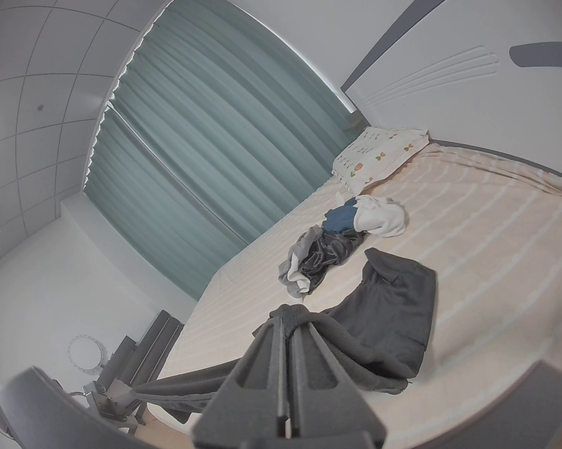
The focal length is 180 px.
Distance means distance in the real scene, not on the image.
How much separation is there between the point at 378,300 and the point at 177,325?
9.820 feet

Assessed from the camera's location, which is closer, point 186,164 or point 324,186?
point 324,186

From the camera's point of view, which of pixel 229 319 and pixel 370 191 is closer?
pixel 370 191

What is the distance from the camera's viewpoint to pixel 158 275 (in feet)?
8.49

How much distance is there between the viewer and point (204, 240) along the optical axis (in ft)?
7.24

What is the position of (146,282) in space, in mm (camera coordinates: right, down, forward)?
(-2082, 896, 2358)

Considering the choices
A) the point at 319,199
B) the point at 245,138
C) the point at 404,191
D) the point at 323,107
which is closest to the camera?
the point at 404,191

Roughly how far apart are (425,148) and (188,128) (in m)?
1.93

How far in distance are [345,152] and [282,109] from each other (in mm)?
735

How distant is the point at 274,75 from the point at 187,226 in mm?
1916

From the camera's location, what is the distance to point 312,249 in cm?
60.1

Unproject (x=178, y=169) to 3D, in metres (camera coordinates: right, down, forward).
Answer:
(-1.130, -0.607, 1.804)

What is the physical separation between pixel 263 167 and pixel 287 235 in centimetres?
86.5

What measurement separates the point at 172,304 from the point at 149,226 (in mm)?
1279

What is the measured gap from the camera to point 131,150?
1.74 metres

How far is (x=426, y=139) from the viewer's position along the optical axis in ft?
1.91

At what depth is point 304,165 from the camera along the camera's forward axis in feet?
5.47

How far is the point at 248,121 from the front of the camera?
1526mm

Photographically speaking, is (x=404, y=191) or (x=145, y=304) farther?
(x=145, y=304)

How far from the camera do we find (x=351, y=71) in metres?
0.76

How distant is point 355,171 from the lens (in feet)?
2.59

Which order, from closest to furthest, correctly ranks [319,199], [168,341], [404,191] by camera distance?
[404,191] → [319,199] → [168,341]

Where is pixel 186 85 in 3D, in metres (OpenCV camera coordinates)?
(-0.928, -1.359, 1.387)
